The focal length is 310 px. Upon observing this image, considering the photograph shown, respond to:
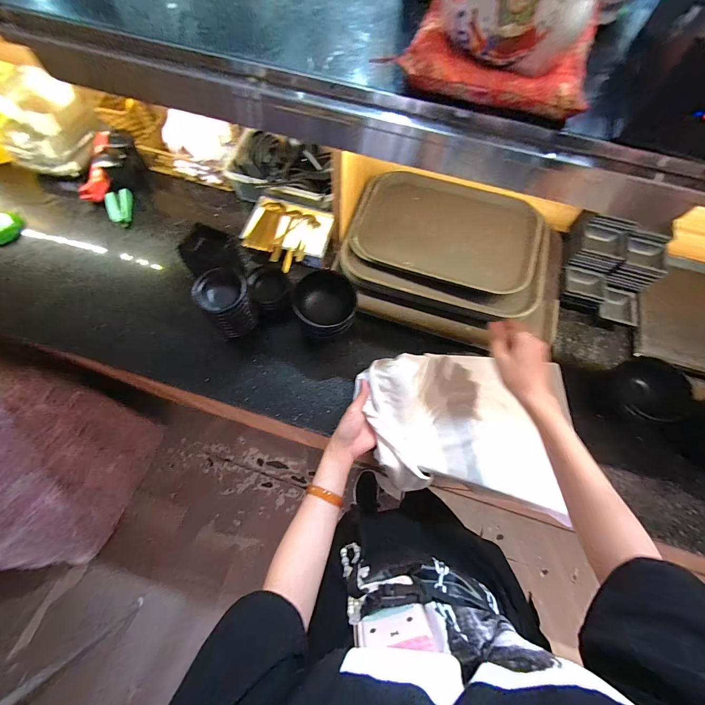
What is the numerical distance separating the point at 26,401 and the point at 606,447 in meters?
1.30

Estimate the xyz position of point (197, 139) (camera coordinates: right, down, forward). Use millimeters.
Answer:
(-323, -445, 649)

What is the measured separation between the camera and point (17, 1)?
0.58 metres

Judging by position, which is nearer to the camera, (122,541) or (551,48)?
(551,48)

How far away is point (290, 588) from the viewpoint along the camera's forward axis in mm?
367

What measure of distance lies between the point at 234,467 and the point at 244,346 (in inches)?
33.67

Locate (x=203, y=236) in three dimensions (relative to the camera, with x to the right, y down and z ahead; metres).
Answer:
(-0.264, -0.205, 0.550)

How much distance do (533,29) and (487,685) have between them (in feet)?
1.83

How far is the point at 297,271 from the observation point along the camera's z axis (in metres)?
0.65

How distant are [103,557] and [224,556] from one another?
0.45 m

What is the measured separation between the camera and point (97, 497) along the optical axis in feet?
3.29

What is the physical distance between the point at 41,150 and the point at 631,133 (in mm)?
1020

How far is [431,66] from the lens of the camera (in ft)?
1.09

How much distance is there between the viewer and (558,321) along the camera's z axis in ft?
2.03

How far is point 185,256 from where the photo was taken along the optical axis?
0.53m

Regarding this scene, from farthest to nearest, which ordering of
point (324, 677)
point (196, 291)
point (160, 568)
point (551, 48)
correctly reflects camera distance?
point (160, 568) > point (196, 291) > point (551, 48) > point (324, 677)

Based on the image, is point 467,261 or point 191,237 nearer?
point 191,237

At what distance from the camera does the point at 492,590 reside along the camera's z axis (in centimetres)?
42.1

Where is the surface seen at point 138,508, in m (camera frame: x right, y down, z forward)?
(-0.820, 0.598, 1.189)

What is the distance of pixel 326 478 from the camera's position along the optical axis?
1.570 feet

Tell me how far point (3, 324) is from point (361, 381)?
0.85 meters

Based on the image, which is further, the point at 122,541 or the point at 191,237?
the point at 122,541

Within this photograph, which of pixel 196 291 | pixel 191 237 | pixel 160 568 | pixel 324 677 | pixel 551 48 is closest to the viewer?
pixel 324 677
